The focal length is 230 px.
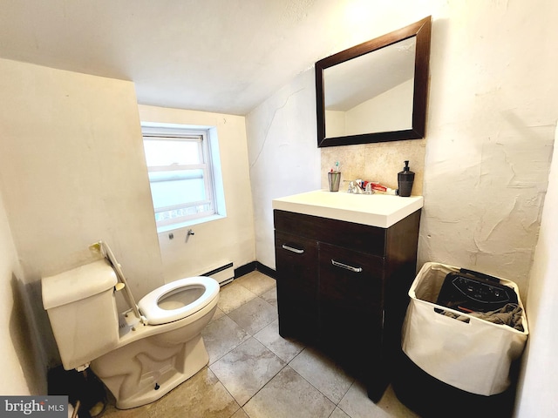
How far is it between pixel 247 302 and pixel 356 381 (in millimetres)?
973

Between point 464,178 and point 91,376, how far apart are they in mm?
2111

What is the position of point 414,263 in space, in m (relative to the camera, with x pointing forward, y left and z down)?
(1.30, -0.75, 0.30)

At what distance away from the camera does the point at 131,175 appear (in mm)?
1396

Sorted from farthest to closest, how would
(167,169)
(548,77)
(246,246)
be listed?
1. (246,246)
2. (167,169)
3. (548,77)

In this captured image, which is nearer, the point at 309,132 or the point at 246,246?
the point at 309,132

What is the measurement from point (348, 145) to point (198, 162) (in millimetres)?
1317

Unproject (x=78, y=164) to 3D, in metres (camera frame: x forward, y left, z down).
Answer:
(1.23, 1.05, -0.23)

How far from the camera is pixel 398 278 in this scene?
3.63 feet

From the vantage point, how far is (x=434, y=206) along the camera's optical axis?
1.23m

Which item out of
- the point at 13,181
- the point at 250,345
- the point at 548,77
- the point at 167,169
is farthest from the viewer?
the point at 167,169

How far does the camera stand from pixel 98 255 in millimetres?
1102

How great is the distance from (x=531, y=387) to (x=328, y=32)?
1.67 m

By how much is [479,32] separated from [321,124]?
32.5 inches

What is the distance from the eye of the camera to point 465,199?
1130 millimetres

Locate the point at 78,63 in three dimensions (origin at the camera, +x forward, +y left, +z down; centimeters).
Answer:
(112, 95, -69)

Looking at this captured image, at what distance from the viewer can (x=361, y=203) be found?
4.06ft

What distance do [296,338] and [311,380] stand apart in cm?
31

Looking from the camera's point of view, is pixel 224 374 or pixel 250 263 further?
pixel 250 263

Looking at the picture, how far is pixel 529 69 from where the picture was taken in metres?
0.91

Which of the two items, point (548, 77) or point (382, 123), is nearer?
point (548, 77)

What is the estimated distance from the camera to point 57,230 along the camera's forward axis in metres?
1.21

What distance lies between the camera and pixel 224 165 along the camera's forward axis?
2.05 meters
